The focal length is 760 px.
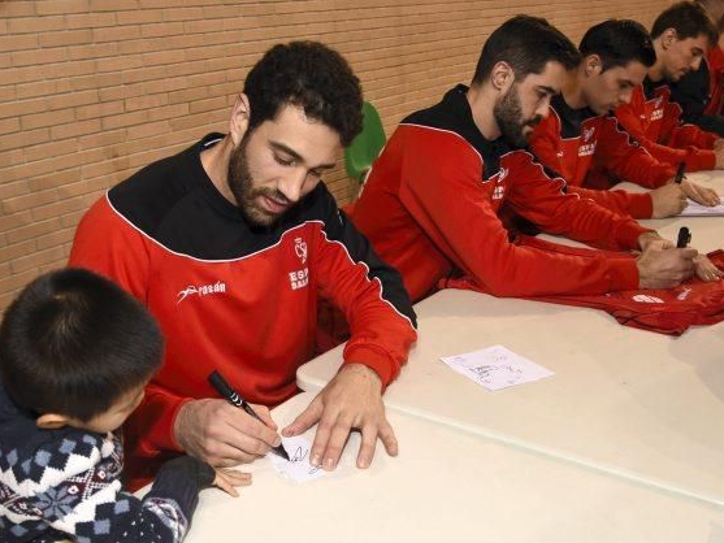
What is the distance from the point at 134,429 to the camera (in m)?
1.57

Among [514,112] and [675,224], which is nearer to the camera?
[514,112]

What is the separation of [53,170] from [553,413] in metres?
2.35

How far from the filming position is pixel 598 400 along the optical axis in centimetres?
151

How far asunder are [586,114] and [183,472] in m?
2.51

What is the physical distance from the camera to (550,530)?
3.75ft

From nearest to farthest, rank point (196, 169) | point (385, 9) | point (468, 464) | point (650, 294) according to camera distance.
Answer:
point (468, 464)
point (196, 169)
point (650, 294)
point (385, 9)

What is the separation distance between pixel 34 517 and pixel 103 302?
1.14 ft

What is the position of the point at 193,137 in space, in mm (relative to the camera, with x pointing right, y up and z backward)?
(-815, 648, -3615)

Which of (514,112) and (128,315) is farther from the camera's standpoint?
(514,112)

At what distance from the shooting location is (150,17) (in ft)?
10.7

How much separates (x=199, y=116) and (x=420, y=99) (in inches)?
85.2

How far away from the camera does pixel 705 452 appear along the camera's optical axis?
1345 mm

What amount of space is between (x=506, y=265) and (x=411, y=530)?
978mm

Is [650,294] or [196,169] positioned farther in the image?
[650,294]

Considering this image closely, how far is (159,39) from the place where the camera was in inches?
131

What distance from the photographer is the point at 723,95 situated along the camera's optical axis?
16.1 ft

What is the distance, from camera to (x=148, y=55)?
3.30 m

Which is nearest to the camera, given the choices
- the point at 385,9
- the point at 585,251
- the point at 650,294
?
the point at 650,294

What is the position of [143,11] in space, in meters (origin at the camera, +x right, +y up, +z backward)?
(-0.95, 1.13, -3.23)

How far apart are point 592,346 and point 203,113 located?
8.14 feet

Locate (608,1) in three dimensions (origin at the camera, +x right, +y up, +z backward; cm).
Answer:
(252, 276, -782)

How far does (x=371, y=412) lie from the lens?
53.6 inches
